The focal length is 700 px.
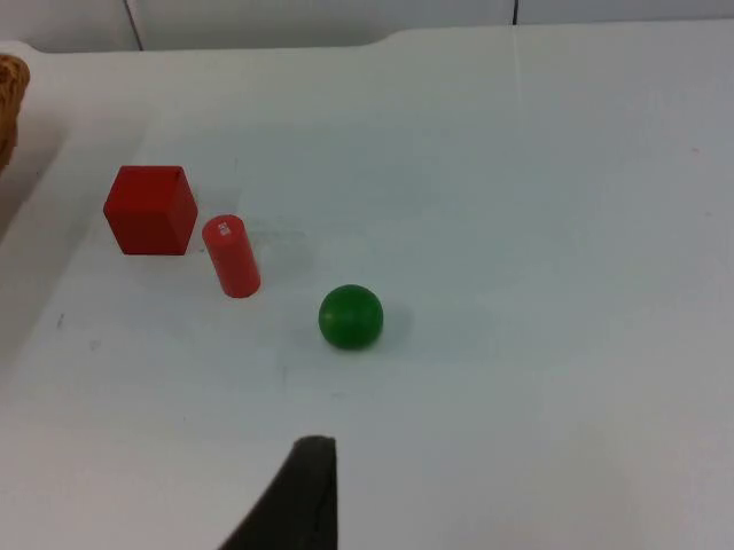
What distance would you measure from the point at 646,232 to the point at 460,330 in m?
0.17

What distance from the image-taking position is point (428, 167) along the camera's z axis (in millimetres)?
591

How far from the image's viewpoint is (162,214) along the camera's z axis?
506mm

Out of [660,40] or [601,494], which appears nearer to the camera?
[601,494]

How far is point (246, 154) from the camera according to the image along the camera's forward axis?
61.9 centimetres

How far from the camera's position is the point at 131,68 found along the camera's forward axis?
71.9 centimetres

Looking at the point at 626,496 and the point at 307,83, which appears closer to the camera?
the point at 626,496

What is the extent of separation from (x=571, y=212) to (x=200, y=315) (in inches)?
11.56

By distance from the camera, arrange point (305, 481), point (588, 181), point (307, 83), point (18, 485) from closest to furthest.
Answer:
point (305, 481) < point (18, 485) < point (588, 181) < point (307, 83)

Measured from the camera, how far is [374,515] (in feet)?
1.31

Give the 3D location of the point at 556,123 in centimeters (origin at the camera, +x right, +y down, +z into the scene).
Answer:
(16.8, -15.1, 61.9)

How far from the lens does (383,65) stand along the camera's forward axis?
693 millimetres

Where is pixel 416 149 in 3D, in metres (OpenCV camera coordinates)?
(0.045, -0.126, 0.608)

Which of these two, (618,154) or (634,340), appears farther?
(618,154)

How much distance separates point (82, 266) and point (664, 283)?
0.43 metres

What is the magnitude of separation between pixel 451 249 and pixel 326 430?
0.18 metres

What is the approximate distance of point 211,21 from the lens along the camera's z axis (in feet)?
2.43

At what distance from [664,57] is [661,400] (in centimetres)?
38.8

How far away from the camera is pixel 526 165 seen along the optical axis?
586mm

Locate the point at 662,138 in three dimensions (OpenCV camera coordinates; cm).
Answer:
(25.1, -13.3, 59.6)

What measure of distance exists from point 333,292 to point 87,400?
17.6cm

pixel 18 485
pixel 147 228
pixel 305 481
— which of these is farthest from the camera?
pixel 147 228

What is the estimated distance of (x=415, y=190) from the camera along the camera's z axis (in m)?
0.57
